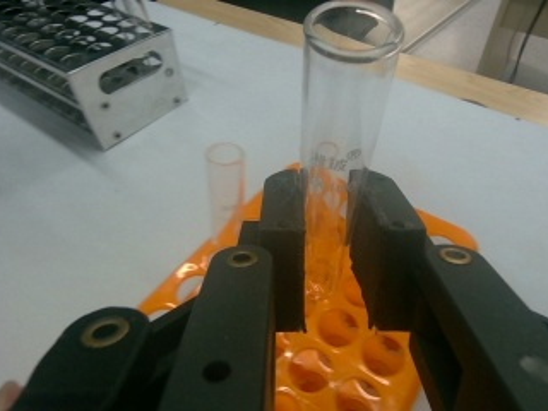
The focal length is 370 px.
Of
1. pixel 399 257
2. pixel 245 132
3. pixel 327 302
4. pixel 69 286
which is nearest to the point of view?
pixel 399 257

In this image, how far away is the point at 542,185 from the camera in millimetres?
278

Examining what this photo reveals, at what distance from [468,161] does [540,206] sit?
0.064m

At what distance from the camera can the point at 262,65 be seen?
433mm

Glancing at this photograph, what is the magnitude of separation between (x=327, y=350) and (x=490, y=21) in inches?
103.41

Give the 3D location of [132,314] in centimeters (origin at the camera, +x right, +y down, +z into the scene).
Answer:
(-2.4, 1.8, 6.5)

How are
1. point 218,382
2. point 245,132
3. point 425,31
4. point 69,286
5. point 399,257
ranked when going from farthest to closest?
point 425,31, point 245,132, point 69,286, point 399,257, point 218,382

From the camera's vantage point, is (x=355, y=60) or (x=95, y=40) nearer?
(x=355, y=60)

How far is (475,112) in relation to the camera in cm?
34.8

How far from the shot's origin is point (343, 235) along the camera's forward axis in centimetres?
9.2

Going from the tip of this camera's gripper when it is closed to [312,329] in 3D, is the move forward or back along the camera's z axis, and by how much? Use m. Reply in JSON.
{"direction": "forward", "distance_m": 0.053}

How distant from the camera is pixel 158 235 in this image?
27.1 centimetres

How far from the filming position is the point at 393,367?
15.2 cm

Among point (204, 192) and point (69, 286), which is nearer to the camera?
point (69, 286)

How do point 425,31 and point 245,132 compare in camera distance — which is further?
point 425,31

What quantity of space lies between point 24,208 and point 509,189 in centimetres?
37.6

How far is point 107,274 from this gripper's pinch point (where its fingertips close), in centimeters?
19.2

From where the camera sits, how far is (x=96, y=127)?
324 millimetres

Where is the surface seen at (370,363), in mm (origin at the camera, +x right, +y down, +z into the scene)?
(41, 66, 153)

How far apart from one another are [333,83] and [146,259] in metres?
0.222

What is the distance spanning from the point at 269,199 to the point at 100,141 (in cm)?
29.1

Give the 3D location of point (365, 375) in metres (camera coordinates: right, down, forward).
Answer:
(0.037, 0.070, 0.149)

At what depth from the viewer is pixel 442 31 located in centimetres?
205.8

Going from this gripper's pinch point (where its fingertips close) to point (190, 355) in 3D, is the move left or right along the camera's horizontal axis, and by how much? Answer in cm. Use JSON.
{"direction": "left", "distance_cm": 2.8}

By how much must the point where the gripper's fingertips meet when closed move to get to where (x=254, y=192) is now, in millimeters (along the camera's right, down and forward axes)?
(-31, -16, 183)

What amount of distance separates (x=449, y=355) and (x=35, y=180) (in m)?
0.343

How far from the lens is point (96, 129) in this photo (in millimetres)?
325
